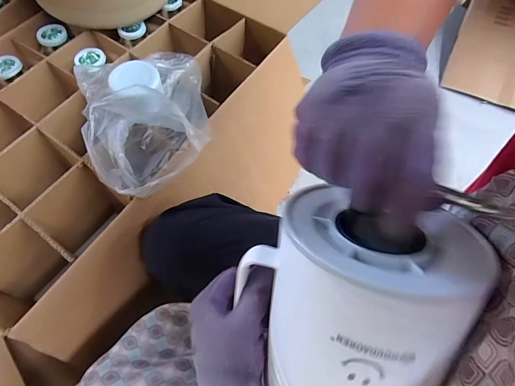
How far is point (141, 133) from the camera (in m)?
0.488
